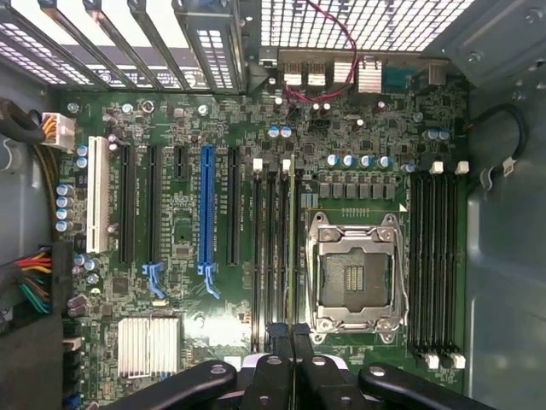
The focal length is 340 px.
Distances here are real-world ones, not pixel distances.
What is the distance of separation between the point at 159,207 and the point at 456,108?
0.820 ft

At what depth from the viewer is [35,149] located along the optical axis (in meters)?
0.24

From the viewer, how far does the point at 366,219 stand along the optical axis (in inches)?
10.48

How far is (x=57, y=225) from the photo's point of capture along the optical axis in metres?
0.25

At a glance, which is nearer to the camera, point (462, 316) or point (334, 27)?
point (334, 27)

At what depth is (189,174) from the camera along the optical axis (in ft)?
0.86

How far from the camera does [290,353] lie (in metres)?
0.11

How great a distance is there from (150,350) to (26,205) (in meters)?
0.14

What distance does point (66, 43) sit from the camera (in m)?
0.19

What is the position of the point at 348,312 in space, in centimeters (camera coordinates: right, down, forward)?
(5.9, 8.0, 26.1)

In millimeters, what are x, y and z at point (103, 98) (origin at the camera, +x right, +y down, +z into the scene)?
(-132, -86, 260)

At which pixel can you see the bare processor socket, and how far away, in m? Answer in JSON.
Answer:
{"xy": [354, 274], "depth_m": 0.263}

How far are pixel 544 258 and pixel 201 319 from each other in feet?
0.77

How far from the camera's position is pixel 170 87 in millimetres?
253

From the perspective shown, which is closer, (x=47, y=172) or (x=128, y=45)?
(x=128, y=45)

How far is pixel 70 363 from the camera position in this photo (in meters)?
0.25

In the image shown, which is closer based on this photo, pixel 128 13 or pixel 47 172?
pixel 128 13

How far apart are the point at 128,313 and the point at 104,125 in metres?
0.15
